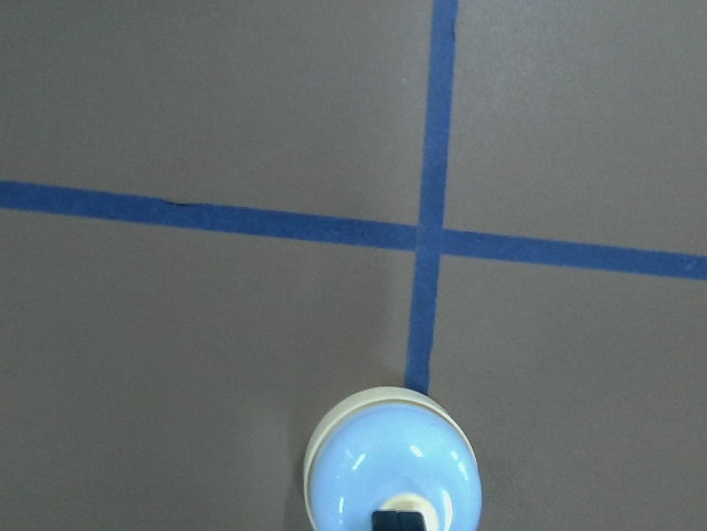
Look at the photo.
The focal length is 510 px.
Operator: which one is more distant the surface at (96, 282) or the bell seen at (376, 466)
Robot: the surface at (96, 282)
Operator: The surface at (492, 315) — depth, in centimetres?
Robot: 19.9 centimetres
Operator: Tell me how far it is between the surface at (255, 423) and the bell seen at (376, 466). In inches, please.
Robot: 2.1 inches
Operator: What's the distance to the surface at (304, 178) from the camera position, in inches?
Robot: 7.6 inches
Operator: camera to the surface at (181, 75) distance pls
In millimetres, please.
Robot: 187 millimetres
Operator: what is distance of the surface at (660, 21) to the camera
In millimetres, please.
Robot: 206 millimetres
